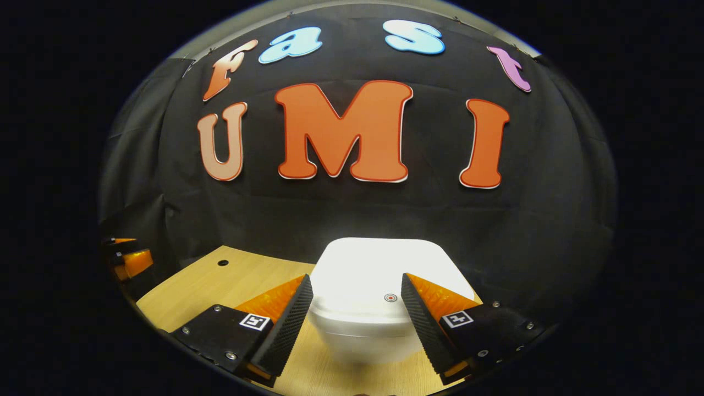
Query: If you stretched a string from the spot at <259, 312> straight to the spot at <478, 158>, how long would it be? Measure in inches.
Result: 21.0
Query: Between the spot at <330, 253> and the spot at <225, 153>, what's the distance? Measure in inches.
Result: 20.8
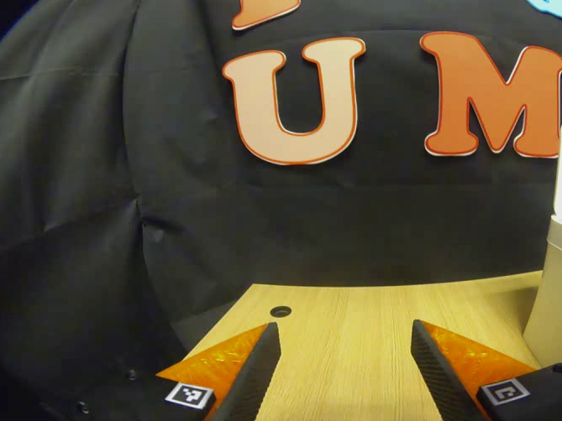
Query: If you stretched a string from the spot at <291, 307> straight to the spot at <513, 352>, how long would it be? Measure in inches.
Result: 18.3
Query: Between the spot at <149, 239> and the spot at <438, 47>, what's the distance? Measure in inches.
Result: 35.1
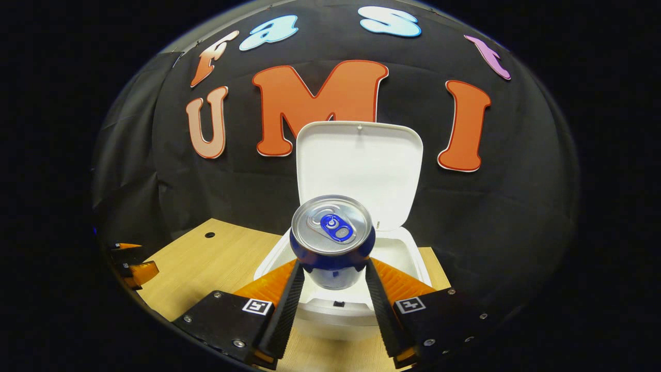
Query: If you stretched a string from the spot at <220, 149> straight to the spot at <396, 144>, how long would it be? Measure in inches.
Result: 21.6
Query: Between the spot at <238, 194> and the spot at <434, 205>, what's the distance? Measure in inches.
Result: 26.7
